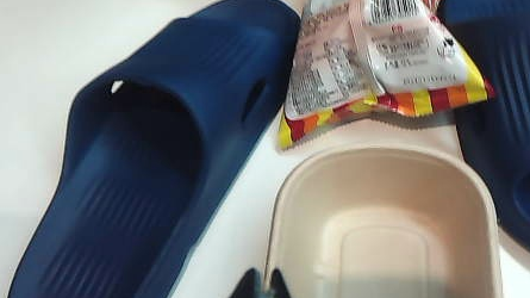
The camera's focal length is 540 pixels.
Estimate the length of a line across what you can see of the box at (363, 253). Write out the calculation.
Physical size ≈ 11.3 cm
Edges: (268, 253), (498, 253)
Size in pixels = 498 - 268 = 230 px
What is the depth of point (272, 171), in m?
0.365
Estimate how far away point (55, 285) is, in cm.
31.2
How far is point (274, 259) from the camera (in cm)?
27.7
